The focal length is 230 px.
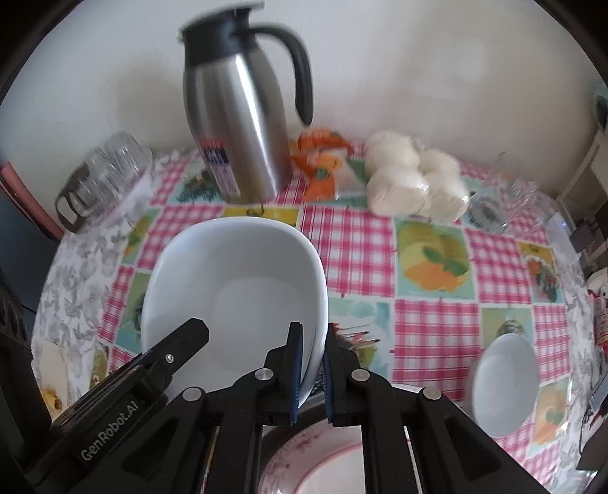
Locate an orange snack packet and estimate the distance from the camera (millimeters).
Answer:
(323,167), 296 millimeters

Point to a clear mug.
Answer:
[490,207]

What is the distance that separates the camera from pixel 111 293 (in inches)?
10.73

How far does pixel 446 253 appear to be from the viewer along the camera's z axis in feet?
0.906

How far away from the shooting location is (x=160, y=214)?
1.096 feet

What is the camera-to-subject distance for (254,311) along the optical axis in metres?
0.160

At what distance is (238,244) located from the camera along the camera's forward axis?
0.474 feet

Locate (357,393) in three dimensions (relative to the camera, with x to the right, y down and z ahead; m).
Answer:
(0.017, 0.044, 0.072)

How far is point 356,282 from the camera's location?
0.875ft

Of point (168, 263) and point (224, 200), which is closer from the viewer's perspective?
point (168, 263)

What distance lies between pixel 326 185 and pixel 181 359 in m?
0.264

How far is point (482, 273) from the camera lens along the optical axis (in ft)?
0.851

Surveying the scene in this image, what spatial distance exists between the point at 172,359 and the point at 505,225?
0.438 metres

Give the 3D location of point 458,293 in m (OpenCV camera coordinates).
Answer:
(0.189, 0.033, 0.251)

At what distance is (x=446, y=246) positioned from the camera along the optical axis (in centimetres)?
28.1

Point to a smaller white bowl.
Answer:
[503, 384]

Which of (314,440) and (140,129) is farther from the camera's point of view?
(140,129)

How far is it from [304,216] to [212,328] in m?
0.206

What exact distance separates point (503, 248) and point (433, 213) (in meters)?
0.147

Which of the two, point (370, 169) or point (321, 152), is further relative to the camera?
point (321, 152)

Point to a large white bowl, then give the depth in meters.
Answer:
(243,288), 0.164 meters

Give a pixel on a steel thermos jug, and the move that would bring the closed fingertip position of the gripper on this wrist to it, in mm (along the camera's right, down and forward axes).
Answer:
(239, 129), offset (-80, -195, 95)
